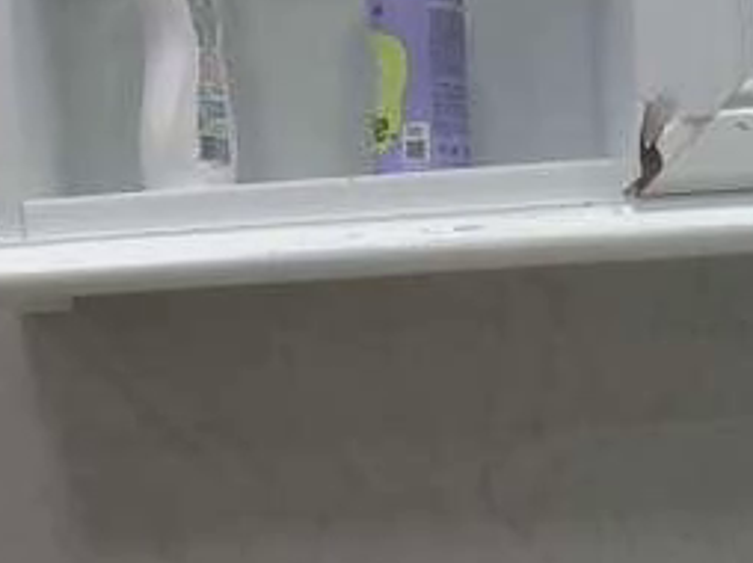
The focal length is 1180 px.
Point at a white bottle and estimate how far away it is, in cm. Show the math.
Position in the image: (185, 37)
Edges: (141, 31), (221, 29)
Apparent size = sqrt((221 - 141)^2 + (31 - 29)^2) = 80 px
True size ≈ 2.8 cm
Depth = focal length * true size / apparent size = 1180 * 2.8 / 80 = 41.3 cm
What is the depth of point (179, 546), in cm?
46.4
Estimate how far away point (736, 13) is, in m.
0.35
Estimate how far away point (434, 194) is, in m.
0.37
